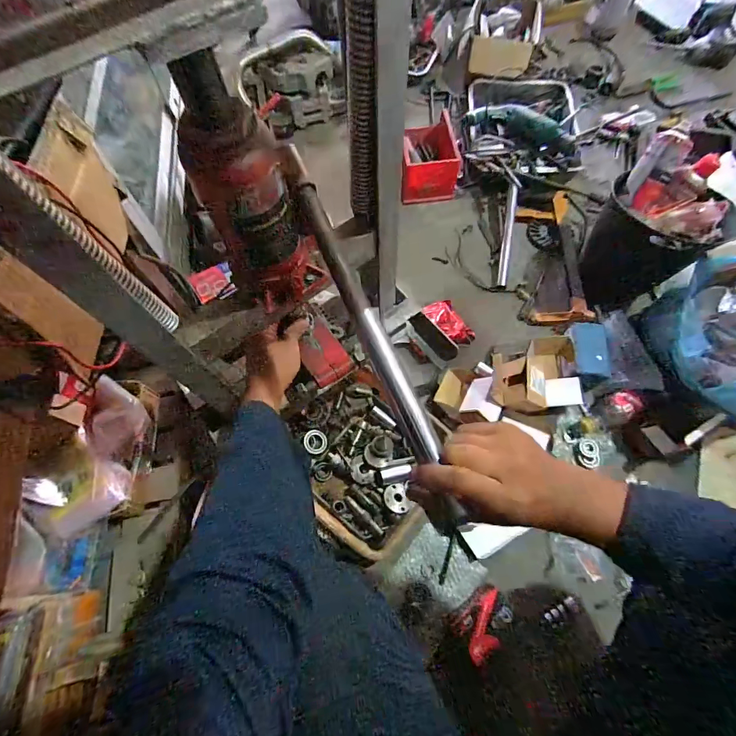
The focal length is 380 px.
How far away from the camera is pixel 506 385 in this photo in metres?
0.73

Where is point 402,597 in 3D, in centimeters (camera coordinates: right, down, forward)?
(6.0, 39.9, 66.3)

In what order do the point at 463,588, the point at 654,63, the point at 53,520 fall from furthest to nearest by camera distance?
the point at 654,63
the point at 463,588
the point at 53,520

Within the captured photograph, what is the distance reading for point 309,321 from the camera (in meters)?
0.56

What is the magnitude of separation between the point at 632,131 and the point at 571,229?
0.48 metres

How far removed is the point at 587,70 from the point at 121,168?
4.607 feet

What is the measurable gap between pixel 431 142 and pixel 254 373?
0.85 meters

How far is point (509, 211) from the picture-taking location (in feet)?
3.02

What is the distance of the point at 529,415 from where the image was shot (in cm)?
70.8

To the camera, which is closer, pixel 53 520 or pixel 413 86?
pixel 53 520

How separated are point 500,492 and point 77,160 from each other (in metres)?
0.52

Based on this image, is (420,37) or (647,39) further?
(647,39)

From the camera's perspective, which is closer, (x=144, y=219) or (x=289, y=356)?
(x=289, y=356)

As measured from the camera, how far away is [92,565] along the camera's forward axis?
1.805ft

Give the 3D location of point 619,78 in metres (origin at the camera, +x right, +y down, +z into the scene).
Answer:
(0.754, -0.867, 1.144)

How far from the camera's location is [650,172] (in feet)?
2.34

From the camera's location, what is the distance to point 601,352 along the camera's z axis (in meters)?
0.76

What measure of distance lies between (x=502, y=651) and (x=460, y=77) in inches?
57.55

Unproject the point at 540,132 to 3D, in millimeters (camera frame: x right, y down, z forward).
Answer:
(433, -589, 955)

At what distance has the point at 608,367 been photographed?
759 millimetres

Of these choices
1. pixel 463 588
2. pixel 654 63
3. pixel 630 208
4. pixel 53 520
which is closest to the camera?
pixel 53 520

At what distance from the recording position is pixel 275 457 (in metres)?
0.70

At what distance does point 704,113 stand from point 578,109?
373mm
